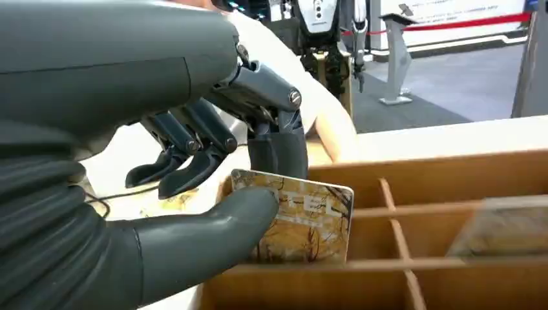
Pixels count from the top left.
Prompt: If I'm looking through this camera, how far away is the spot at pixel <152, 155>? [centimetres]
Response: 53.8 cm.

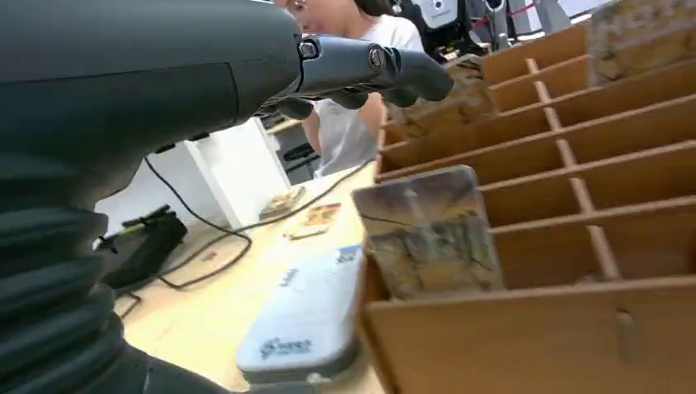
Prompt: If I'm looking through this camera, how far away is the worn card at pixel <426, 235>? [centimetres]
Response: 15.7 cm.

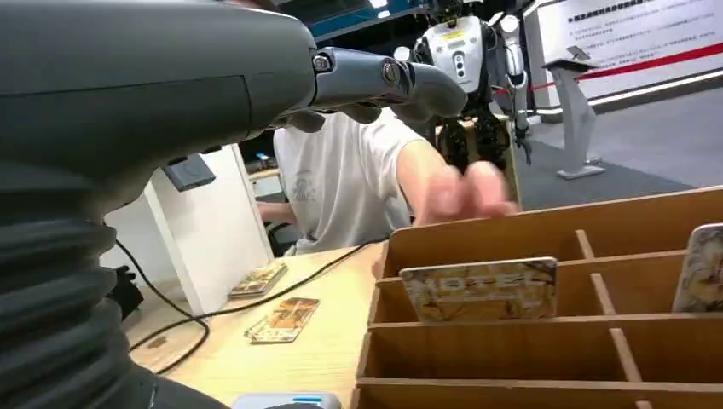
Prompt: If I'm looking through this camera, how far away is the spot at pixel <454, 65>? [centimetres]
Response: 157.8 cm.

